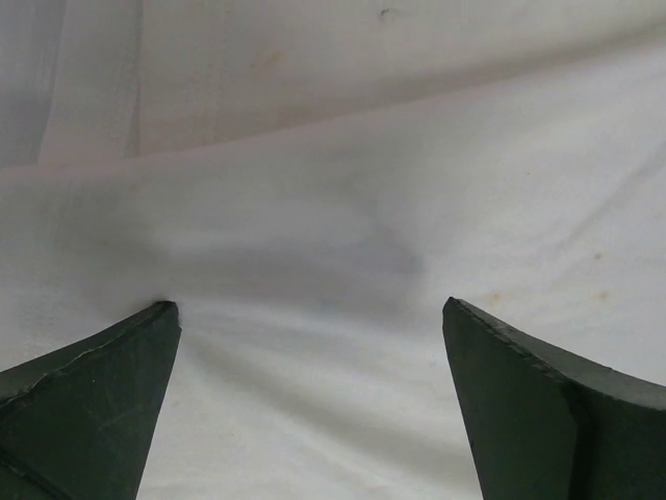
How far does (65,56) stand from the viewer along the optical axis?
12.3 cm

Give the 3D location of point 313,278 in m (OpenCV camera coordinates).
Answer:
(-0.007, 0.010, 0.159)

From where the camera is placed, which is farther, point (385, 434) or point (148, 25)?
point (385, 434)

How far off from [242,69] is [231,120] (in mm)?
15

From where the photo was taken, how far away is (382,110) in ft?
0.49

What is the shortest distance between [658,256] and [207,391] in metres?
0.19

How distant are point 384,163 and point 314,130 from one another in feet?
0.09

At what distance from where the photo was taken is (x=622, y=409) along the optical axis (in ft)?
0.21

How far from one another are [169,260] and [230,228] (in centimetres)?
2.2

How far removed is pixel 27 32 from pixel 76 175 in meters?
0.04

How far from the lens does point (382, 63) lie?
5.64 inches

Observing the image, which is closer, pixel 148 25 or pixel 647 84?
pixel 148 25

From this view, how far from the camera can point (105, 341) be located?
0.10 m

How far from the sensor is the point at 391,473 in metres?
0.21

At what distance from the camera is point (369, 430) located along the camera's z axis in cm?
19.8

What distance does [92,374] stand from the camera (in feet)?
0.30

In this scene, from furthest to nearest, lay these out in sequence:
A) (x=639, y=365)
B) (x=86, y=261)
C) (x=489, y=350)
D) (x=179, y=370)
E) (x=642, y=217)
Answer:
(x=639, y=365) → (x=642, y=217) → (x=179, y=370) → (x=86, y=261) → (x=489, y=350)

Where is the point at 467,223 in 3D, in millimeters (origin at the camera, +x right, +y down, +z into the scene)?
(49, -10, 171)

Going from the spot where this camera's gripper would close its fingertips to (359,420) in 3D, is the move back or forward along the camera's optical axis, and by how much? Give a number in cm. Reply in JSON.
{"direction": "forward", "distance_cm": 4.5}

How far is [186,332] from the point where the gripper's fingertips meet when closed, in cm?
4.4

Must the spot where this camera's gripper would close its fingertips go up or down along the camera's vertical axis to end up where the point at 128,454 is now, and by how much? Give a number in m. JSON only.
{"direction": "down", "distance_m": 0.031}

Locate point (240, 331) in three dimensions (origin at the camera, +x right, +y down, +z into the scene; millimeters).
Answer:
(-33, 29, 161)

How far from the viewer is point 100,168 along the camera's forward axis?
13.2cm

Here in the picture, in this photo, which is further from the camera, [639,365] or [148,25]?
[639,365]

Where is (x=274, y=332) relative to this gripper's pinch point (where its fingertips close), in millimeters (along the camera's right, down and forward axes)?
(-13, 10, 16)

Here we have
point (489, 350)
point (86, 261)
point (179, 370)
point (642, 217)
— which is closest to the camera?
point (489, 350)

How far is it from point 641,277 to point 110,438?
0.21 m
